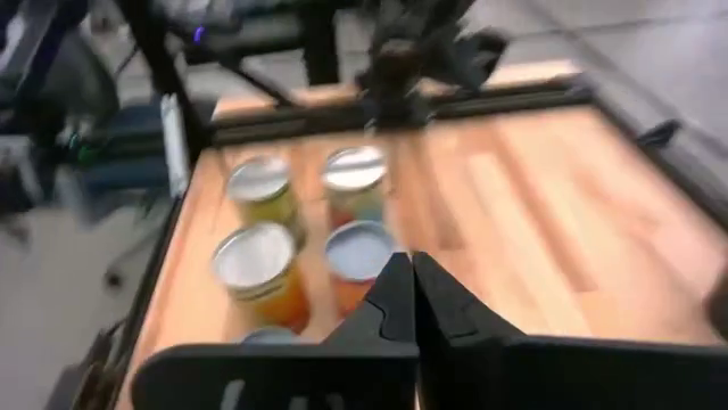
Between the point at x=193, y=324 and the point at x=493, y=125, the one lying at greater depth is the point at x=493, y=125.
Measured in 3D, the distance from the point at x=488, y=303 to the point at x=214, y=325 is 31 cm.
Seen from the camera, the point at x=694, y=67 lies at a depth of 251 cm.
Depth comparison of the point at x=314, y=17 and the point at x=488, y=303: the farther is the point at x=314, y=17.
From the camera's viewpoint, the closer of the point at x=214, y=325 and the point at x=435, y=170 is the point at x=214, y=325.
